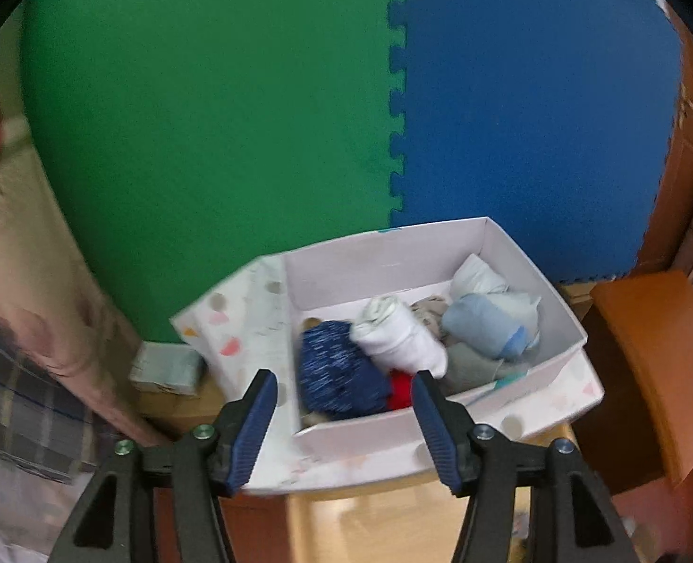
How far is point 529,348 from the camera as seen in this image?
0.940ft

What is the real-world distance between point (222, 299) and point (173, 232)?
0.563 feet

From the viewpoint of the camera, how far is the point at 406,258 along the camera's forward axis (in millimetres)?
408

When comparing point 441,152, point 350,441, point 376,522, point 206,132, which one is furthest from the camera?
point 441,152

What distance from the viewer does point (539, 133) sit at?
0.453 meters

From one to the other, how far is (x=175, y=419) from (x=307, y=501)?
41.3 centimetres

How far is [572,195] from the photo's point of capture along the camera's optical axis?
557mm

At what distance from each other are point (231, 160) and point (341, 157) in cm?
18.8

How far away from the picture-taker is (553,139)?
0.463 meters

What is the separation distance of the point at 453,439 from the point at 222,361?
47.5 cm

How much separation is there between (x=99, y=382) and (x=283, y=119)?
0.536 metres

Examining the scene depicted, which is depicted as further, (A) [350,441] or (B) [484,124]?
(B) [484,124]

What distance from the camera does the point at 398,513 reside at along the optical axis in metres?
0.323

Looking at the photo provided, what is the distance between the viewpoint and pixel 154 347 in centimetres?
63.4

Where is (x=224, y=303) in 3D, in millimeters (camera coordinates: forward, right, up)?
(488, -218, -38)

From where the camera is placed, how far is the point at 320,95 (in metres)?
0.393

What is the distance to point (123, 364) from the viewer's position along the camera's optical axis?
514 mm

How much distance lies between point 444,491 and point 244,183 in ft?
1.981

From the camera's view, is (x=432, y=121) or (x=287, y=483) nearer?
(x=287, y=483)

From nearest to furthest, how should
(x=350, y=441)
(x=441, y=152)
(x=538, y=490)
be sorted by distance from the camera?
(x=538, y=490), (x=350, y=441), (x=441, y=152)

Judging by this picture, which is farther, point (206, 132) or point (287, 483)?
point (206, 132)

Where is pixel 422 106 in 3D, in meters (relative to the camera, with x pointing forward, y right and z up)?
(0.416, 0.128, 0.296)

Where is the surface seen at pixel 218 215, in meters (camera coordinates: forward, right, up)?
(0.492, -0.236, 0.124)
